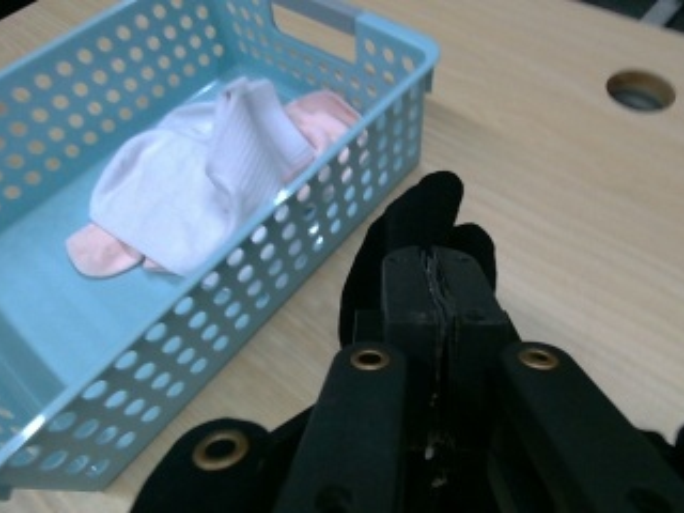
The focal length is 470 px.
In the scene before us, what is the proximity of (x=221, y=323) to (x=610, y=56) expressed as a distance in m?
0.355

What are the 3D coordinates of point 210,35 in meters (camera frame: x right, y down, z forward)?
(-0.101, -0.172, 0.370)

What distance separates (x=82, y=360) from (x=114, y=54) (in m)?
0.201

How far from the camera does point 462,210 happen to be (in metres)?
0.293

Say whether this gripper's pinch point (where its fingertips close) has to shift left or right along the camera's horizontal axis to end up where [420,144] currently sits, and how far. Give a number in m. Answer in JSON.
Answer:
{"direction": "right", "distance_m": 0.032}

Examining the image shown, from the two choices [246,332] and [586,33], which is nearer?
[246,332]

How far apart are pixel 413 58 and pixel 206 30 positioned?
18.9 cm

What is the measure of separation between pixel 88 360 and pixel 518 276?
0.250 meters

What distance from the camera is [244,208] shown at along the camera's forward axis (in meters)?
0.261

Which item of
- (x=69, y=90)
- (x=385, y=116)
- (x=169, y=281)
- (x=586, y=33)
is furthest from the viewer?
(x=586, y=33)

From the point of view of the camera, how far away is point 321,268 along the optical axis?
0.933 feet

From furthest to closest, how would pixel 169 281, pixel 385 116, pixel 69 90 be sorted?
pixel 69 90 > pixel 169 281 > pixel 385 116

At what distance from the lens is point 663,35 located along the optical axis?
357 millimetres

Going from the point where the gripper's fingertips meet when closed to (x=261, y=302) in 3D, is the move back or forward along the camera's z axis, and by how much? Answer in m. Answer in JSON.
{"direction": "forward", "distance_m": 0.144}

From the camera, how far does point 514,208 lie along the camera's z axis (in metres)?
0.289

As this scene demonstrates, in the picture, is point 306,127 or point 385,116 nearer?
point 385,116

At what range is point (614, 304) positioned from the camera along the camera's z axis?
24.7 cm

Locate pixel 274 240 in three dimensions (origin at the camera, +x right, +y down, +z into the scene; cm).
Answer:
(-3.2, -0.8, 22.8)

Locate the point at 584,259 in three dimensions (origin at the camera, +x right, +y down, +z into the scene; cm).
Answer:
(14.4, 0.2, 26.3)

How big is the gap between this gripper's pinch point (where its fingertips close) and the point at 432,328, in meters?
0.033

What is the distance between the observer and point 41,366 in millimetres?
277

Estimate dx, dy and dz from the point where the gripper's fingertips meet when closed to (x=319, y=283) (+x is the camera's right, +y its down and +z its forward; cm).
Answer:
(-3.2, 0.9, 16.8)

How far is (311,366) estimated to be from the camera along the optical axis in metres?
0.254

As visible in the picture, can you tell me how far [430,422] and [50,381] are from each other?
262 millimetres

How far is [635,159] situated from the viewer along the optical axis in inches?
11.64

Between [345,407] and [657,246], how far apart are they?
0.902 ft

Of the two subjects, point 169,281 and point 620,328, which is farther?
point 169,281
